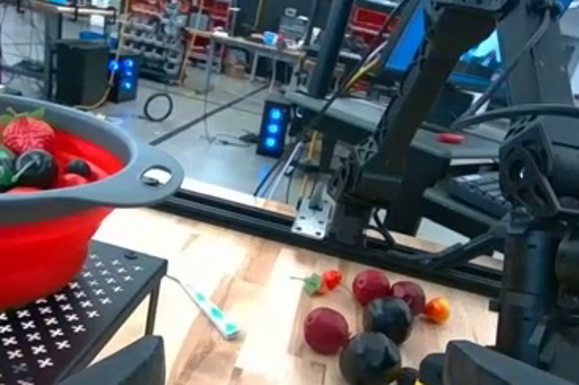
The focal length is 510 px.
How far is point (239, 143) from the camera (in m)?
3.589
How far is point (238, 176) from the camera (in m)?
3.121
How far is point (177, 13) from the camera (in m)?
4.197
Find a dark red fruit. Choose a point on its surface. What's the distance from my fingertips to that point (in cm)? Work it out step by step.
Where the fingertips would meet: pixel (308, 359), depth ≈ 11.0 cm
Dark red fruit: pixel (324, 327), depth ≈ 53.2 cm
Ahead = object depth - fingertip depth = 53.2 - 11.0 = 42.2 cm
Right of the fingertips ≈ 5.6 cm
Down from the fingertips ≈ 4.1 cm
Total distance = √(ahead² + right² + down²) = √(42.2² + 5.6² + 4.1²) = 42.8 cm
